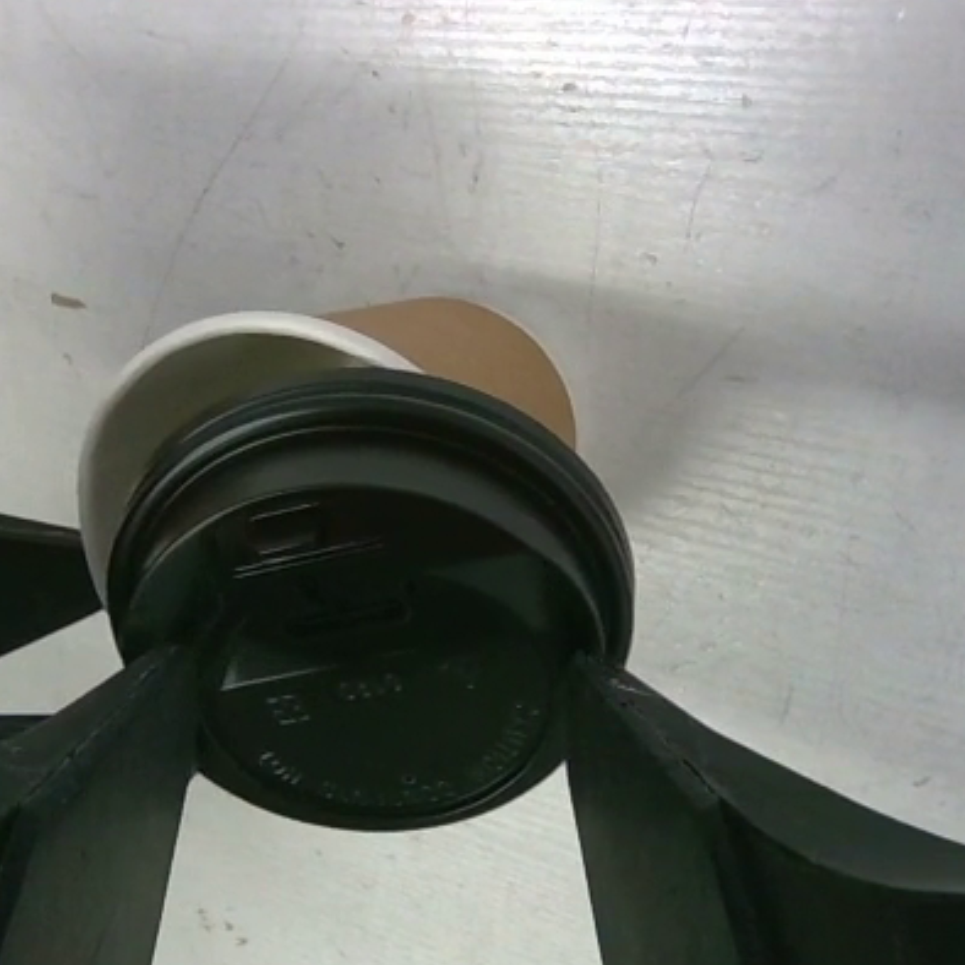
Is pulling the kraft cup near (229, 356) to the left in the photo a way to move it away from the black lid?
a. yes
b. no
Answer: a
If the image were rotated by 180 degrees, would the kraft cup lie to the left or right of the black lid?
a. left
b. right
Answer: b
